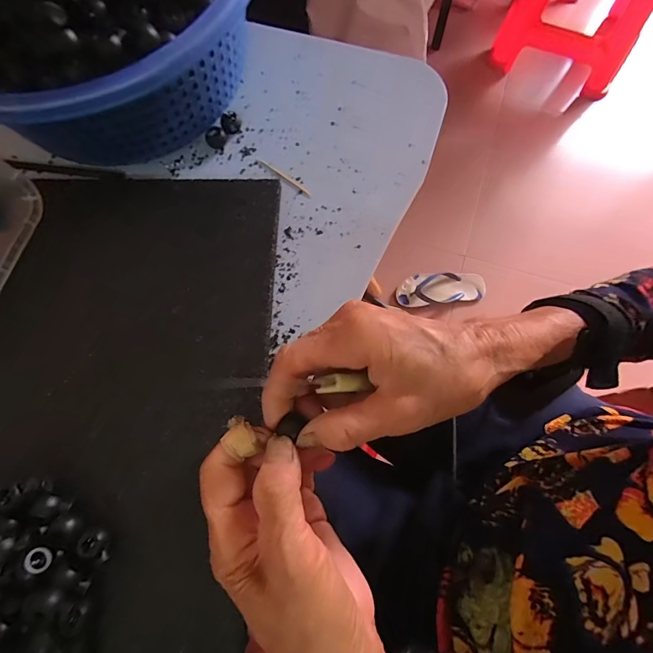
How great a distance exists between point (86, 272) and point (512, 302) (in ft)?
3.340

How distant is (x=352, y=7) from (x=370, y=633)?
153.2 cm

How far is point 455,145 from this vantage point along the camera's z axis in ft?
5.146

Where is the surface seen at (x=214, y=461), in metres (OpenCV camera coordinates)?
(-0.059, 0.070, 0.197)

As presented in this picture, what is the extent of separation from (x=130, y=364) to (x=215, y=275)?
0.087 metres

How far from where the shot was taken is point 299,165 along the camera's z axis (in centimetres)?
32.8

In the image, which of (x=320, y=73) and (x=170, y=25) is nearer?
(x=170, y=25)

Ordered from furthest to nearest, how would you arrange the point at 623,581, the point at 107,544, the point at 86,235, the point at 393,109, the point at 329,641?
the point at 393,109 > the point at 86,235 > the point at 107,544 > the point at 623,581 > the point at 329,641

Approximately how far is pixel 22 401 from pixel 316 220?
254mm

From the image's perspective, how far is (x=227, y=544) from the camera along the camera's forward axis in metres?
0.184

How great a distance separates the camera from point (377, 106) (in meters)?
0.346

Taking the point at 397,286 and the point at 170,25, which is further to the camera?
the point at 397,286

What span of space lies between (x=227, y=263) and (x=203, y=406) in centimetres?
10.7

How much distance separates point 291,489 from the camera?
0.180 m

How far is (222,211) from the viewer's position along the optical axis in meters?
0.306

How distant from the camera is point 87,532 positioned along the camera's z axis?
23.3cm

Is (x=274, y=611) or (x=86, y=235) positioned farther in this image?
(x=86, y=235)

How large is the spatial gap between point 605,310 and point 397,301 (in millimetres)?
828

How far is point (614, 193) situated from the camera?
1.882m

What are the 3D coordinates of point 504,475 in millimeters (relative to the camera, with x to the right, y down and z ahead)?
(153, 128, 327)

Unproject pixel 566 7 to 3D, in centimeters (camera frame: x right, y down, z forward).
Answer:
(101.8, -135.1, 161.3)

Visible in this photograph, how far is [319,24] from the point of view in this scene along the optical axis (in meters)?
1.222

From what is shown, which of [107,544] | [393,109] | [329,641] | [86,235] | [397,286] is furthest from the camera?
[397,286]
